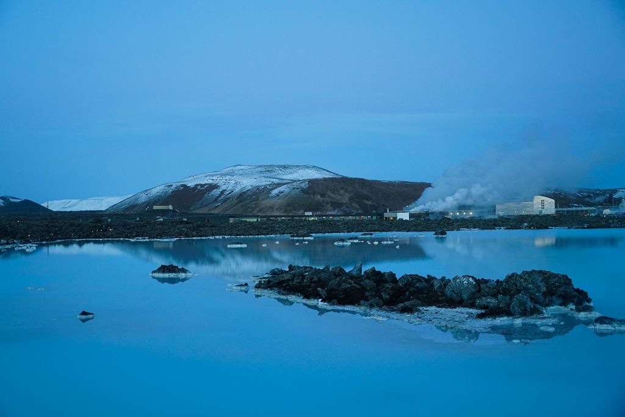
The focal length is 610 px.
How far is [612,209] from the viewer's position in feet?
253

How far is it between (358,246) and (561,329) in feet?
66.4

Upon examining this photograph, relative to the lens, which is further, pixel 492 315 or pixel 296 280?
pixel 296 280

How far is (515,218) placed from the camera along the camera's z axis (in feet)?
193

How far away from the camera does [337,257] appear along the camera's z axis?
75.3 feet

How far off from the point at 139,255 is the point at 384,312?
17.4m

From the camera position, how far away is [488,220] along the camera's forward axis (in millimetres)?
55500

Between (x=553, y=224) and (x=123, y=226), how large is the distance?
117ft

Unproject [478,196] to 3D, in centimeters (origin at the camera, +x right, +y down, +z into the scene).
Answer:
(1775, -130, 6500)

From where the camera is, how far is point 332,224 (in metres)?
55.2

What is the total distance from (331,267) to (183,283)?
4944 mm

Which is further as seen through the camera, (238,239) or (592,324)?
(238,239)

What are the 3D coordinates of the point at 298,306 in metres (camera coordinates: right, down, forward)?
(-0.29, 1.95, 12.19)

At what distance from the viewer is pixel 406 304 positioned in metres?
11.0

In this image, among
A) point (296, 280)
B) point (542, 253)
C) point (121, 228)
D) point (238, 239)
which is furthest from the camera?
point (121, 228)

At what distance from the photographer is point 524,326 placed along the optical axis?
9.55 meters

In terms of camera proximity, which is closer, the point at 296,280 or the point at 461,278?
the point at 461,278

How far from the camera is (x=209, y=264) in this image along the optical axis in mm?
21141

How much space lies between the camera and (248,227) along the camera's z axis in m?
51.8

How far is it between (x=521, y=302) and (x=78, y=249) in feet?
83.6

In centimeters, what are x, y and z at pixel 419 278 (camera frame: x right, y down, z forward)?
(232, 151, 1326)

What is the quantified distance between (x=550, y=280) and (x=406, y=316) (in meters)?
3.26

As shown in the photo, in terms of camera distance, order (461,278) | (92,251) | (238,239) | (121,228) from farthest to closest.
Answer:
(121,228)
(238,239)
(92,251)
(461,278)
